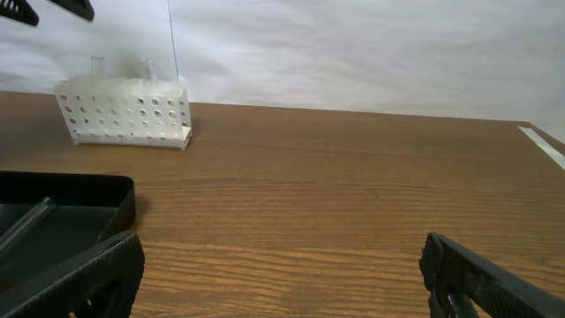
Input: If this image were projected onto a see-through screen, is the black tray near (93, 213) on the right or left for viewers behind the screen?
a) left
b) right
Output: b
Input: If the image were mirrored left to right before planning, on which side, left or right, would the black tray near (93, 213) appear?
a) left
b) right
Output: b
